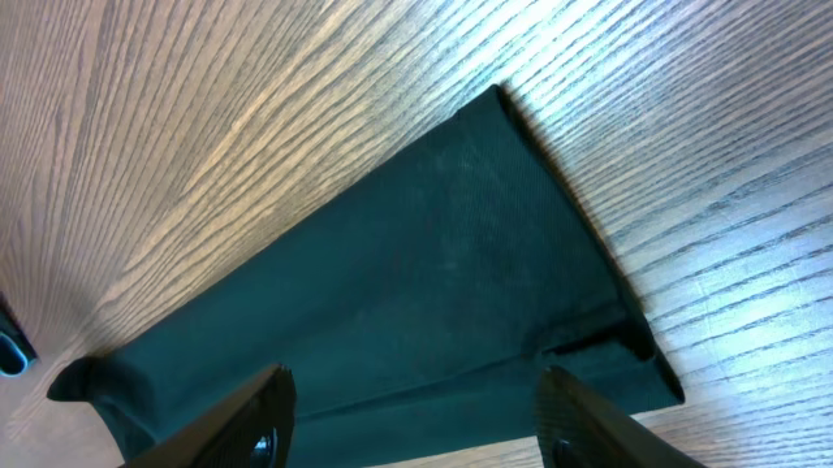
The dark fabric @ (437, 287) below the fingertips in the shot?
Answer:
No.
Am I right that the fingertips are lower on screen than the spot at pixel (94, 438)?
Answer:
No.
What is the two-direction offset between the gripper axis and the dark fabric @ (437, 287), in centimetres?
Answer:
It's 1.3 centimetres to the right and 5.0 centimetres down in the gripper's frame.
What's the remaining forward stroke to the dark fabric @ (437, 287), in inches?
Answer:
Approximately 4.8 inches.
